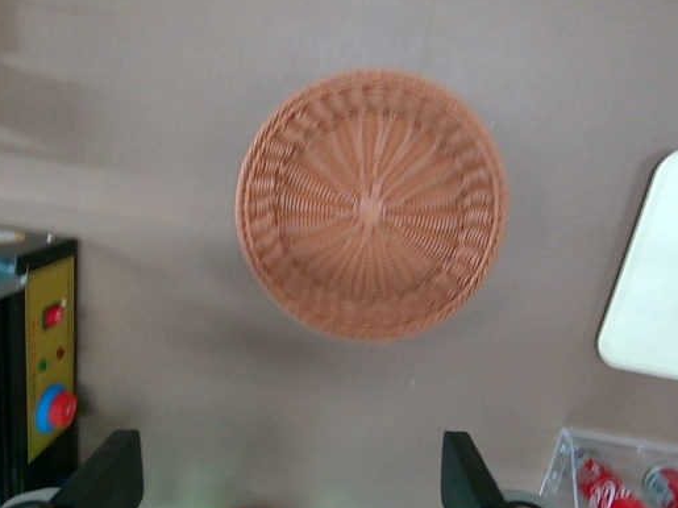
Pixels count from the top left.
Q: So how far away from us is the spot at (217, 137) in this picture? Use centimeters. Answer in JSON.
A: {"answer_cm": 60.3}
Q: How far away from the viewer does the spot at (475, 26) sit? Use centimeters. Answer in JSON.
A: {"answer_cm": 56.4}
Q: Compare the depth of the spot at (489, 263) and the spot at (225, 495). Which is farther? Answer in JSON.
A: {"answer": "spot at (225, 495)"}
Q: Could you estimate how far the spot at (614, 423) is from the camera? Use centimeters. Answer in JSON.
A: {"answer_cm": 65.1}
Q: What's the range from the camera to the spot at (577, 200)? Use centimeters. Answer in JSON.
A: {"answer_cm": 59.6}
